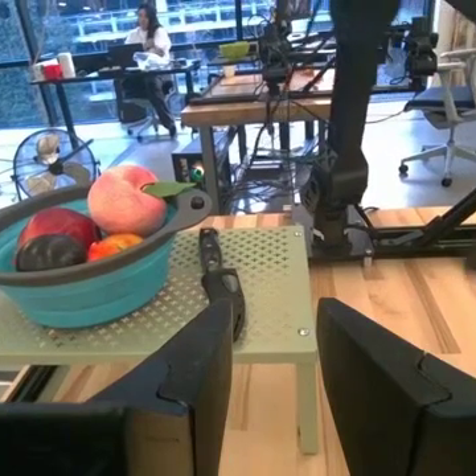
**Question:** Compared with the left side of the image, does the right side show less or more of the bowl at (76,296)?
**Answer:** less

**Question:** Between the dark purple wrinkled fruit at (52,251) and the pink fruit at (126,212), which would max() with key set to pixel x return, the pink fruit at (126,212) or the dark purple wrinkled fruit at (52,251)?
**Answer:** the pink fruit

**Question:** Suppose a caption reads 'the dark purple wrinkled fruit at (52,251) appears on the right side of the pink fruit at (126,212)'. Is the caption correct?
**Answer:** no

